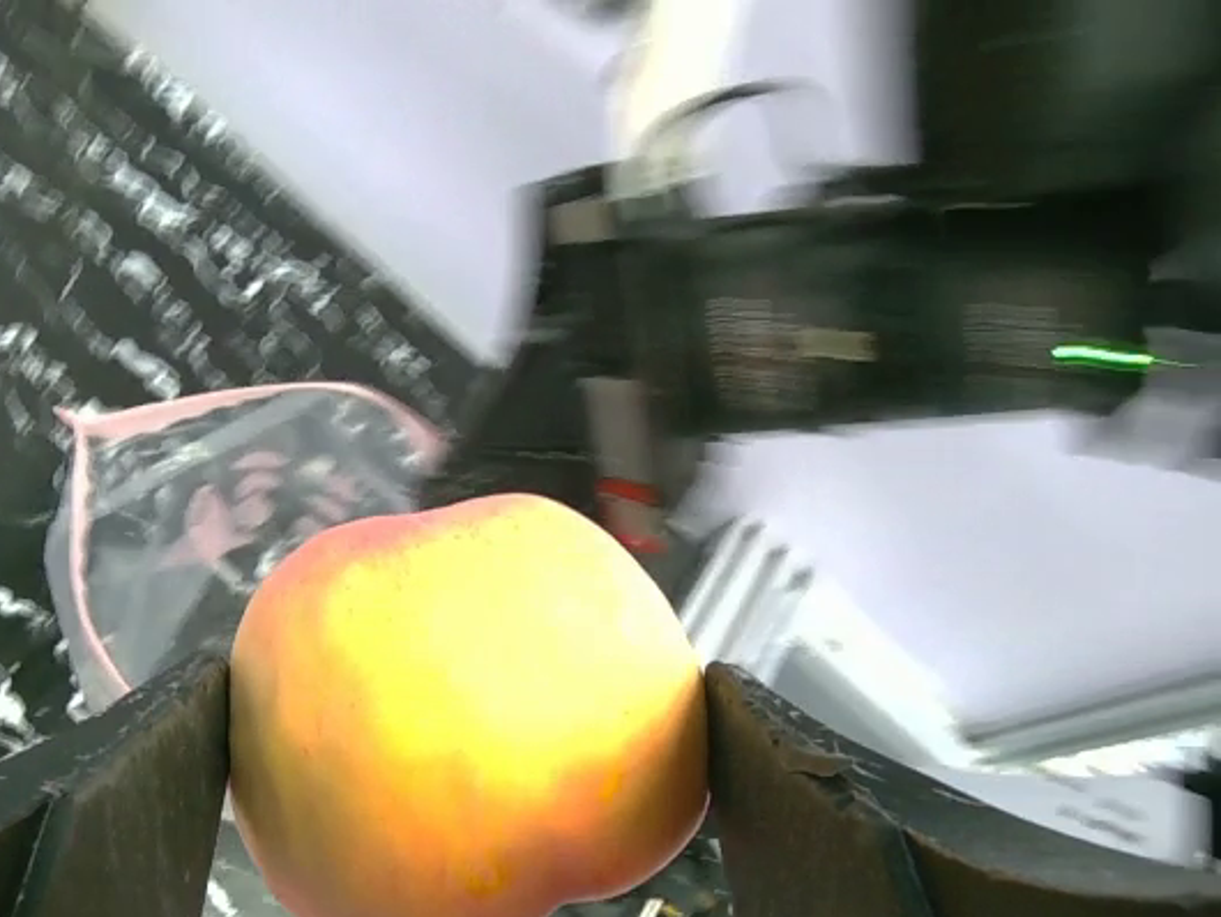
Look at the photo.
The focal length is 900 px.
Tell me if the peach would slide into a 3 cm opening without touching the sides. no
Checking: how far is the peach from my camera right now in centimeters? Leave out the unit. 11.9
